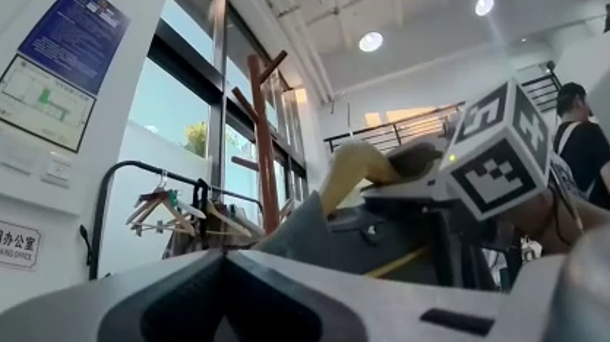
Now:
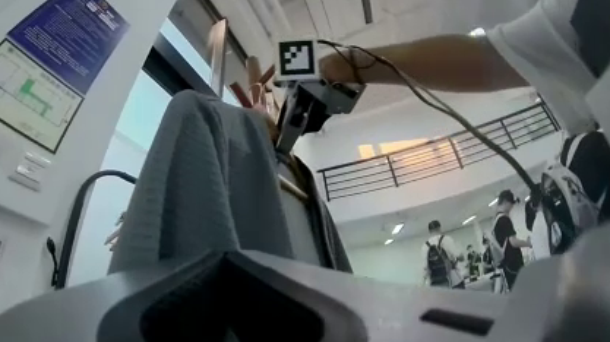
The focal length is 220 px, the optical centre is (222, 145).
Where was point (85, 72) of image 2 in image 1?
[94, 73]
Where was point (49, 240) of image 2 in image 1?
[81, 227]
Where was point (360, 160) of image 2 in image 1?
[367, 128]
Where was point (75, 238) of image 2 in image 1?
[102, 223]
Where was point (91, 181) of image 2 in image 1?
[111, 173]
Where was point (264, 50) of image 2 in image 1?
[265, 20]
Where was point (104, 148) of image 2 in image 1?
[119, 140]
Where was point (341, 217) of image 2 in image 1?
hidden
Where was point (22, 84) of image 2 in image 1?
[40, 94]
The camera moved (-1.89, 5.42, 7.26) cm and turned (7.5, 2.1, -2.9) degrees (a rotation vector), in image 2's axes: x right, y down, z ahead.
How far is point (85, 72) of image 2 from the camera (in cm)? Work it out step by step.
In image 1: (94, 73)
Lens distortion: too large to triangulate
Depth ≈ 63.8 cm
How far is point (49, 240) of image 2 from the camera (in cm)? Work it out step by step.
In image 1: (81, 227)
Lens distortion: too large to triangulate
Depth ≈ 43.5 cm
